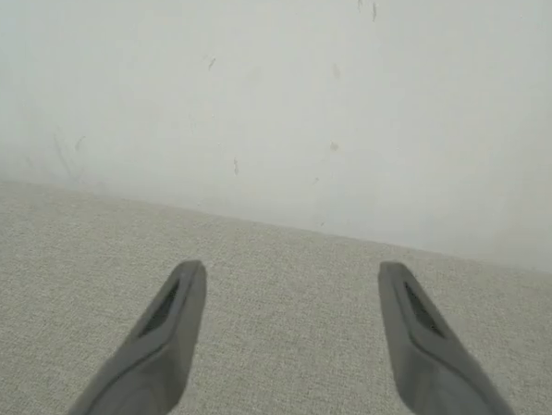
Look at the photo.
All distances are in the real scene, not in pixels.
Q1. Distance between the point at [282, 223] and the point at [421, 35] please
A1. ~29.5 cm.

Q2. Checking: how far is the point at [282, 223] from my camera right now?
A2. ~63.3 cm.

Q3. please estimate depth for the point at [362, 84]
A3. ~51.2 cm.

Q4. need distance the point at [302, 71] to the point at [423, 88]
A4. ~13.5 cm.

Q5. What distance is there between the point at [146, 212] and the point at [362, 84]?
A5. ~27.4 cm.

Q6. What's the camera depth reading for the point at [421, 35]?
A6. ~47.1 cm.

